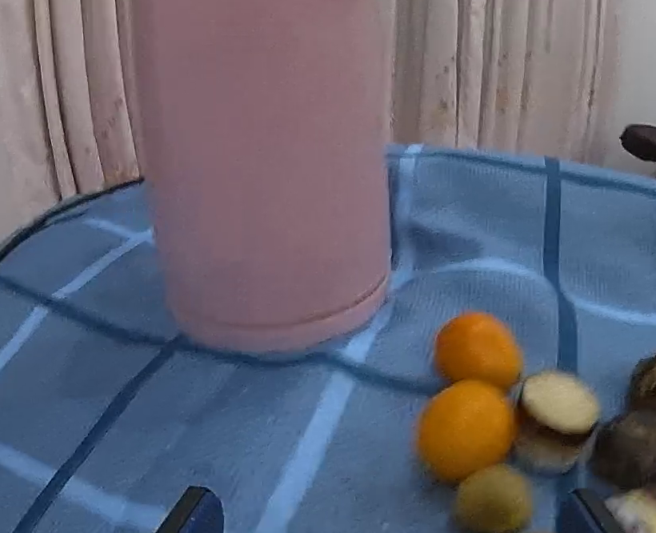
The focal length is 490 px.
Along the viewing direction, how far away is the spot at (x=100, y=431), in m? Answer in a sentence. The camera is separated from the spot at (x=100, y=431) by 0.204 m.
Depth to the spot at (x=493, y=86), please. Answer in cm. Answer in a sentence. Looking through the camera, the spot at (x=493, y=86) is about 149.6 cm away.
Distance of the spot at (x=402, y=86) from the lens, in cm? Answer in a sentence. The depth of the spot at (x=402, y=86) is 131.1 cm.
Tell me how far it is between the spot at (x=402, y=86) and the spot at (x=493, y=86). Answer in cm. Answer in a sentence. Going straight from the spot at (x=402, y=86) to the spot at (x=493, y=86) covers 39.2 cm.
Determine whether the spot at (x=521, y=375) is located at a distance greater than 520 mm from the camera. no
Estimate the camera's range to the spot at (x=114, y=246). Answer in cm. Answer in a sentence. The spot at (x=114, y=246) is at a depth of 35.5 cm.
